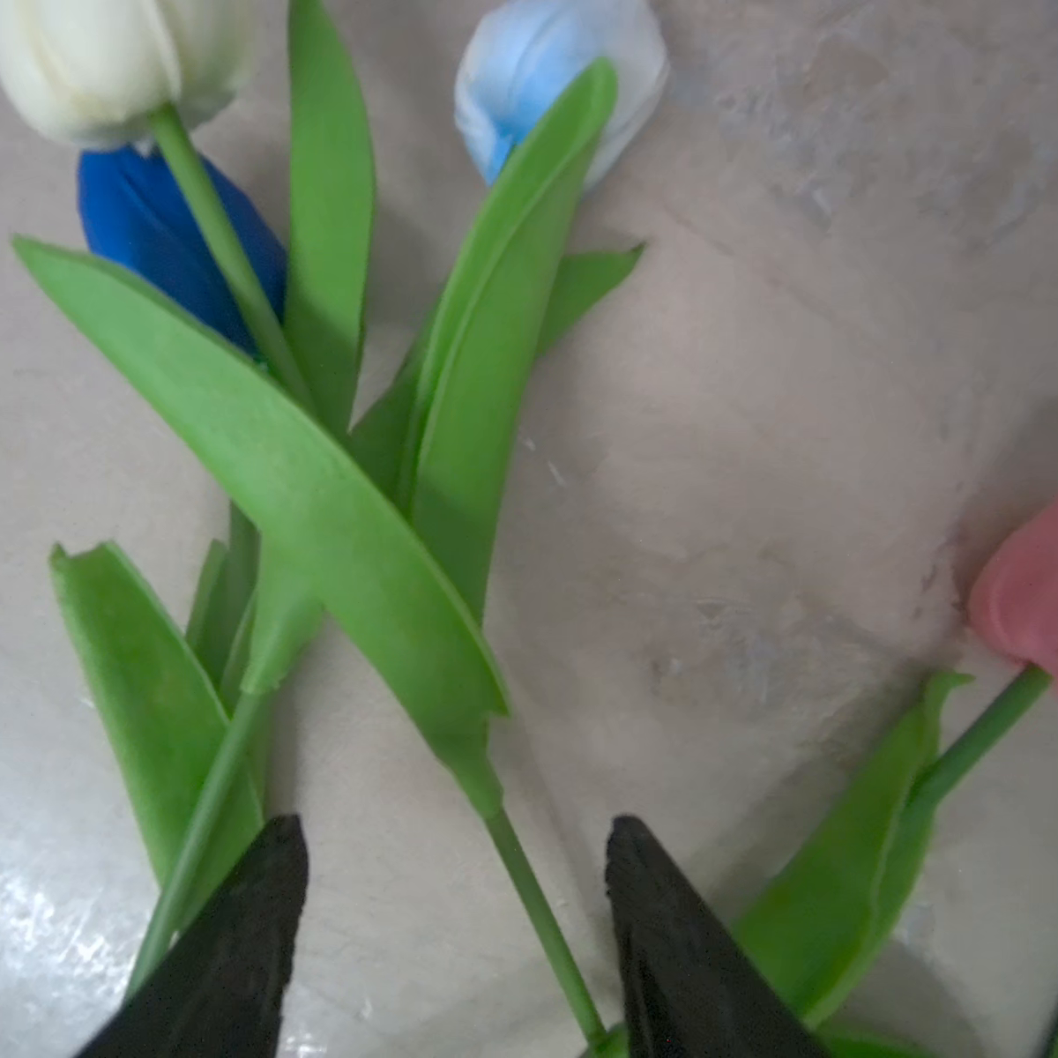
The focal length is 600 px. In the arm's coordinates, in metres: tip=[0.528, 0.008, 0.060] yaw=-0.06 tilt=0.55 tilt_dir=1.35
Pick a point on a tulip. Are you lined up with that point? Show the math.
Tulip: at (91, 60)
Going straight down, the gripper lands at: (432, 780)
Gap right in the image: about -0.049 m
Gap up in the image: about 0.107 m
Image right, in the arm's axes = (cos(yaw), sin(yaw)) = (cos(-0.06), sin(-0.06)) = (0.998, -0.060)
Image up, in the arm's axes = (-sin(yaw), cos(yaw)) = (0.060, 0.998)
Move = gap right * image right + gap up * image up = -0.049 * (0.998, -0.060) + 0.107 * (0.060, 0.998) = (-0.042, 0.110) m
Target = tip + move = (0.528, 0.008) + (-0.042, 0.110) = (0.486, 0.118) m
Distance to move = sqrt((-0.042)^2 + 0.110^2) = 0.118 m
Lined up (within 0.02 m)? 0.118 >= 0.02, so no
